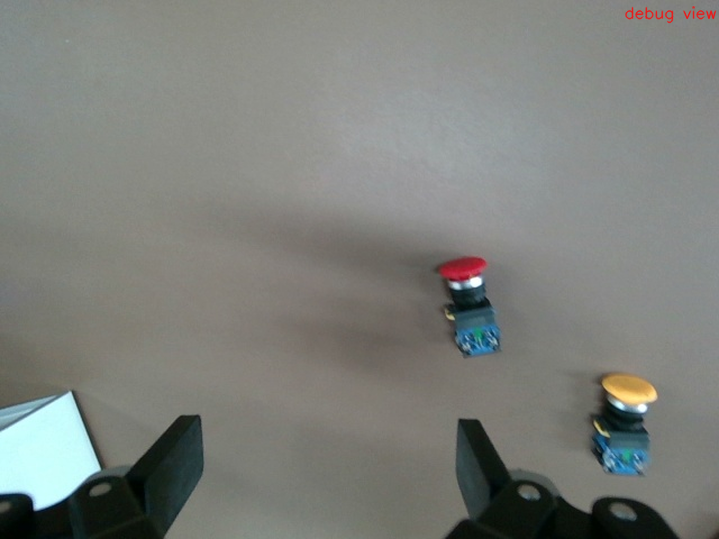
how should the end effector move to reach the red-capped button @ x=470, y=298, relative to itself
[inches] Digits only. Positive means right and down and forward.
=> (4, -1, 8)
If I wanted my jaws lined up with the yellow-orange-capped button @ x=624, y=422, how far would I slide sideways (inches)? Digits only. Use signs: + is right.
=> 9
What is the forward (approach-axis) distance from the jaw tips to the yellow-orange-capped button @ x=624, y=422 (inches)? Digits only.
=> 7
